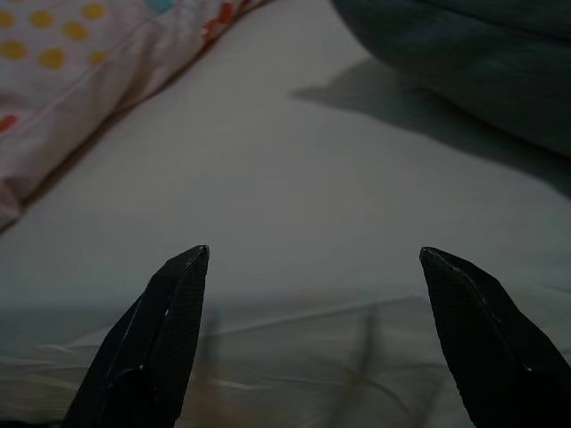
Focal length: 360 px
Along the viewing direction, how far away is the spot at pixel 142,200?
Around 229 millimetres.
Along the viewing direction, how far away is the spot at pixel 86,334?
Around 189 millimetres.
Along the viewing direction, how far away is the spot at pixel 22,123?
Around 223 millimetres.
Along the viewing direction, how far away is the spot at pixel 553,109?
Around 173 millimetres.
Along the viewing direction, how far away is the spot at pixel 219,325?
Around 176 millimetres.
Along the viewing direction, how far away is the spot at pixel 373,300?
Around 174 millimetres.
